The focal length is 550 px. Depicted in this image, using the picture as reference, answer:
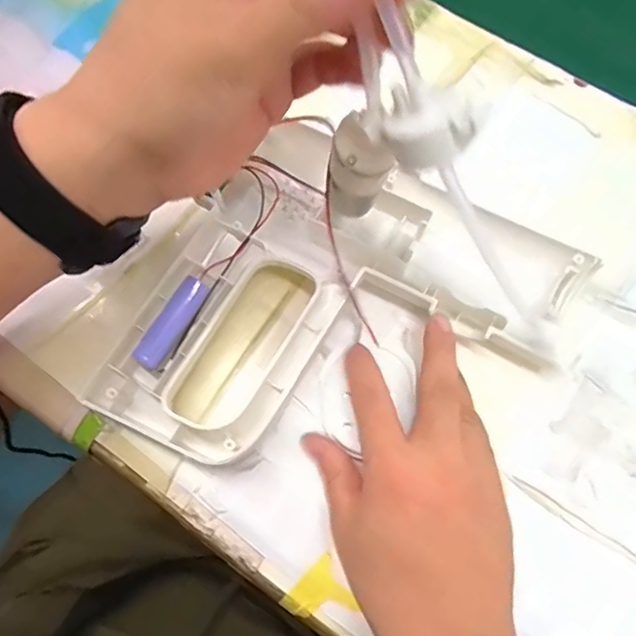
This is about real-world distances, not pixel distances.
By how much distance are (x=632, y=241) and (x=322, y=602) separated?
0.830 ft

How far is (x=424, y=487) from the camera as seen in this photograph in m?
0.219

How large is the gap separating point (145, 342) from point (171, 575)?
177mm

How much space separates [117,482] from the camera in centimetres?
44.9

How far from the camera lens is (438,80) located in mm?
336

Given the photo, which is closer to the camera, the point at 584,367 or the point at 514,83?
the point at 584,367

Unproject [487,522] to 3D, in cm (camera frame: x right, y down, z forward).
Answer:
(7.1, 8.5, 22.7)

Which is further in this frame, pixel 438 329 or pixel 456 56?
pixel 456 56

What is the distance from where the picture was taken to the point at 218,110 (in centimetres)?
17.0

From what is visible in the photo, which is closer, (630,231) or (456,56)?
(630,231)

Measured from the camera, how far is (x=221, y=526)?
0.271 metres

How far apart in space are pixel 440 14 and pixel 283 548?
0.337 m

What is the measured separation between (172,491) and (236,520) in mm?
36

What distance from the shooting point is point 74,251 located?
208 mm

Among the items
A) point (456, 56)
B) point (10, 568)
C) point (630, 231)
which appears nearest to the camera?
point (630, 231)

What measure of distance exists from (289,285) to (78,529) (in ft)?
0.937

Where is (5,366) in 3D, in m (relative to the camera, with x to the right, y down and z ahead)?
(-0.167, 0.026, 0.293)

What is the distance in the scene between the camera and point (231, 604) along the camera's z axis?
349 mm

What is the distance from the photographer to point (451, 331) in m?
0.273

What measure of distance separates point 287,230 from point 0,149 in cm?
15.5

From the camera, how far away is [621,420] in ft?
0.915

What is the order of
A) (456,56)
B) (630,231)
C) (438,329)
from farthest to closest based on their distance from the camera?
(456,56) > (630,231) > (438,329)

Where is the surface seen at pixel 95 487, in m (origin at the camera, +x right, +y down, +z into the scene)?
(-0.185, 0.141, 0.453)
